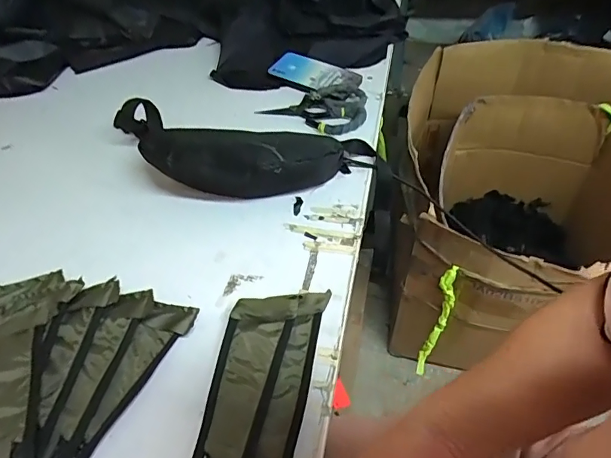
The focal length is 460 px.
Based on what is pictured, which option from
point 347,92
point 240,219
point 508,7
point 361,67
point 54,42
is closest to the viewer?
point 240,219

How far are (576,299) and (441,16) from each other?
5.539 ft

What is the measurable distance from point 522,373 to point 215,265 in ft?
1.23

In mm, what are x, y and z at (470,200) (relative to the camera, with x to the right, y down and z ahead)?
(511, -88, 1419)

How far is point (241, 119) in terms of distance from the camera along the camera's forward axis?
781mm

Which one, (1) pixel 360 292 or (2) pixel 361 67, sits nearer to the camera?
(2) pixel 361 67

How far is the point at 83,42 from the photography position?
944 mm

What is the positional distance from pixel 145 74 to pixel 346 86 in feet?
1.29

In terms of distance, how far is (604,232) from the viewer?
1067mm

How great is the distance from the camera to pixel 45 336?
511mm

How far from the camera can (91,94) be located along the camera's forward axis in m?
0.85

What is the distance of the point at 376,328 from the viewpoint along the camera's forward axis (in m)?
1.31

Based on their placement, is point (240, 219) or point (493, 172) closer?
point (240, 219)

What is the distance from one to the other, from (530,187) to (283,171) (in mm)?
1054

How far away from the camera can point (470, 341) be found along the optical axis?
41.15 inches

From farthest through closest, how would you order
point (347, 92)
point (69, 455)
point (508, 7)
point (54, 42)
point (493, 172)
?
point (508, 7) > point (493, 172) > point (54, 42) > point (347, 92) > point (69, 455)

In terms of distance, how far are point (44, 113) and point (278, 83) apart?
42.9 centimetres

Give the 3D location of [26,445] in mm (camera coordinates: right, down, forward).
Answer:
(-259, 200, 424)

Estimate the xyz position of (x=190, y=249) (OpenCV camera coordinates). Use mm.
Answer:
(-153, 27, 608)

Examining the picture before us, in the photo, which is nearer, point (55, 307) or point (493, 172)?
point (55, 307)

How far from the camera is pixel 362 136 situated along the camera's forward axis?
710 mm

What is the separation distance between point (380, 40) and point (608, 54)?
648mm

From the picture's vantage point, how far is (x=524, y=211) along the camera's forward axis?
4.384ft
